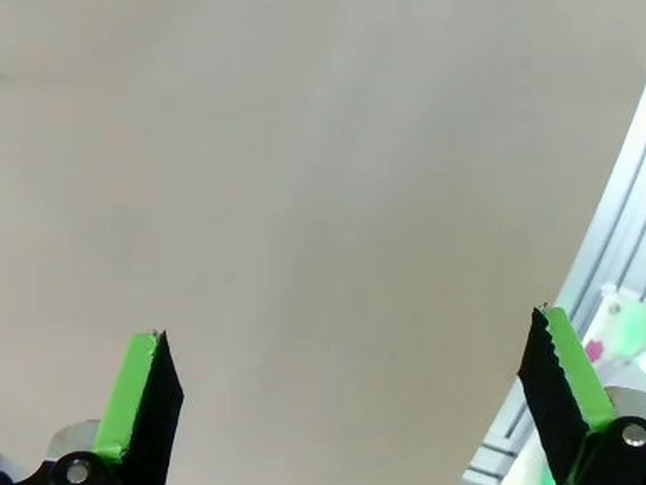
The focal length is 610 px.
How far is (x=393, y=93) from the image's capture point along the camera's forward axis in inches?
14.93

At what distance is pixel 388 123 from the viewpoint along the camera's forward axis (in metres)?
0.384

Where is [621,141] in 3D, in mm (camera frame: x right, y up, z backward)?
(199, 64, -368)

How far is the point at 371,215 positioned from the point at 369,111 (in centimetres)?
6.8

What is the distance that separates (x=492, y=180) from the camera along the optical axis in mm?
384

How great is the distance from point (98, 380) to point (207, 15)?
287 mm

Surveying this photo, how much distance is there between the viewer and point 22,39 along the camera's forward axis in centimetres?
39.8

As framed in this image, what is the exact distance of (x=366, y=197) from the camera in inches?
15.57

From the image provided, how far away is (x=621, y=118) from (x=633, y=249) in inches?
7.74

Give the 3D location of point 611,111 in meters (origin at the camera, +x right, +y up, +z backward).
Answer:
(0.191, 0.083, -0.365)

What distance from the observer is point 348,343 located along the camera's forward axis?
1.372 ft

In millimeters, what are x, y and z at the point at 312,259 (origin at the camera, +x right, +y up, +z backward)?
(-7, -11, -409)

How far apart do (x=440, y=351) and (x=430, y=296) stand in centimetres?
4.1

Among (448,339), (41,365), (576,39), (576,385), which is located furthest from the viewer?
(41,365)

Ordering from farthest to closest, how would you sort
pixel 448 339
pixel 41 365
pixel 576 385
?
1. pixel 41 365
2. pixel 448 339
3. pixel 576 385

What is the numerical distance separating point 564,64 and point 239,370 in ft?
1.010

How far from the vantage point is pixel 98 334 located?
1.445 ft

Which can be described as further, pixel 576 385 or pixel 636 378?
pixel 636 378

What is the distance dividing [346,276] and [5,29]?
12.36 inches

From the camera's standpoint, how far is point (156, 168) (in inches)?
16.05

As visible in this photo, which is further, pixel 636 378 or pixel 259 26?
pixel 636 378

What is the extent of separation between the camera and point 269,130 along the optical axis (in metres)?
0.393

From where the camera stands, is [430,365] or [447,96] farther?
[430,365]
